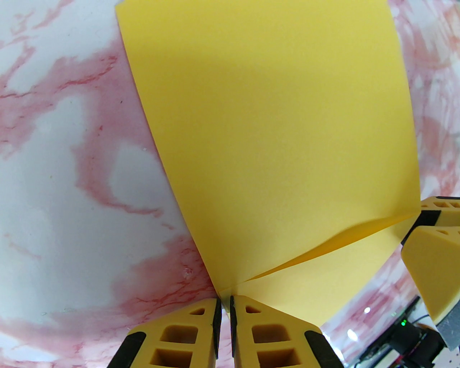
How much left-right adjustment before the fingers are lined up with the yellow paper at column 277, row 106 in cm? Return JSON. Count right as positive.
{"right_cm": 2.2}

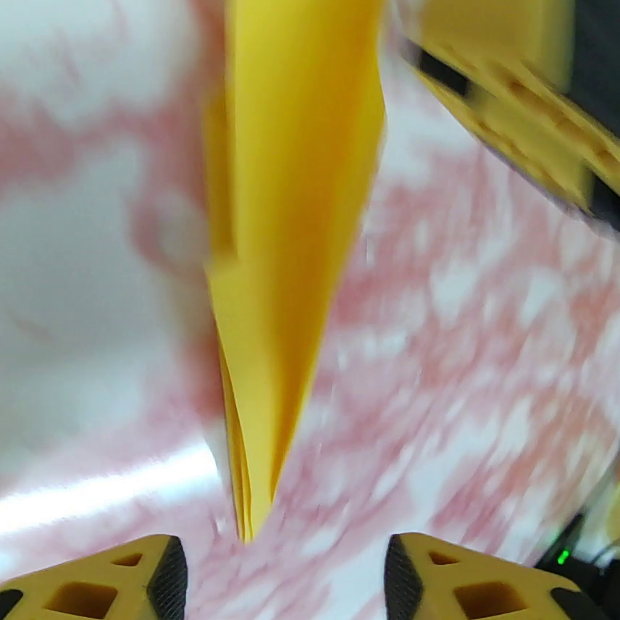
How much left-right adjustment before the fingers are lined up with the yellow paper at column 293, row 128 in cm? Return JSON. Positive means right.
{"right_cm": 1.3}

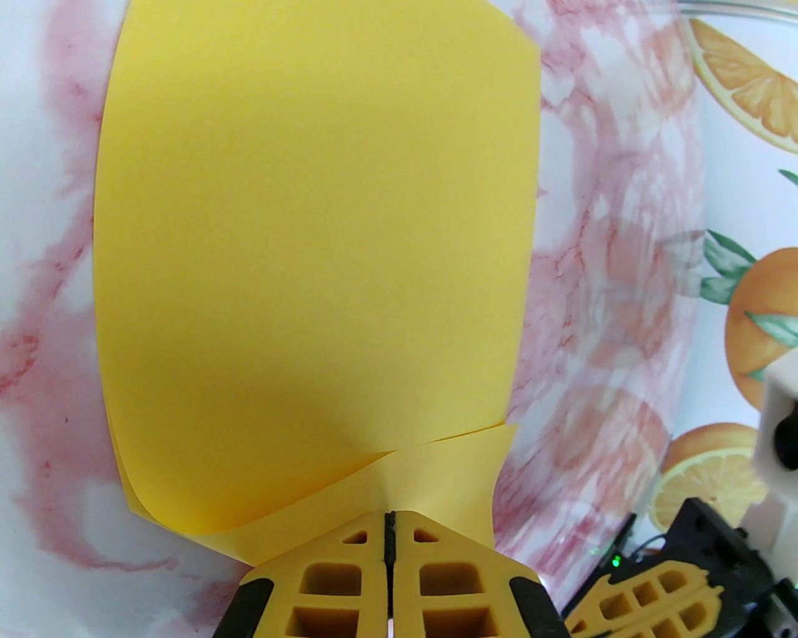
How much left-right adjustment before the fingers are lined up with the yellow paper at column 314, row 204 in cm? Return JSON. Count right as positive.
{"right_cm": -0.6}

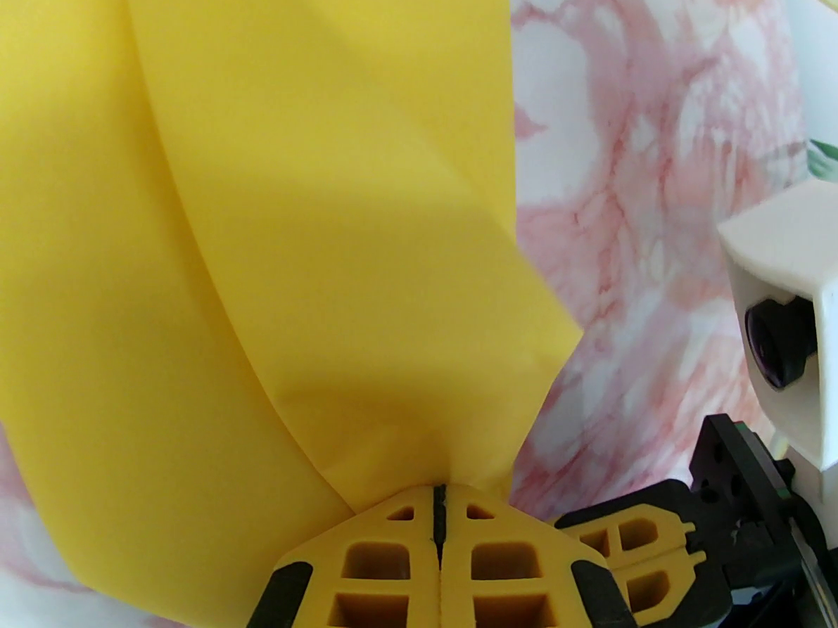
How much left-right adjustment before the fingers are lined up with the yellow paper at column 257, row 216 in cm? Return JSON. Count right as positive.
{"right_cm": -2.1}

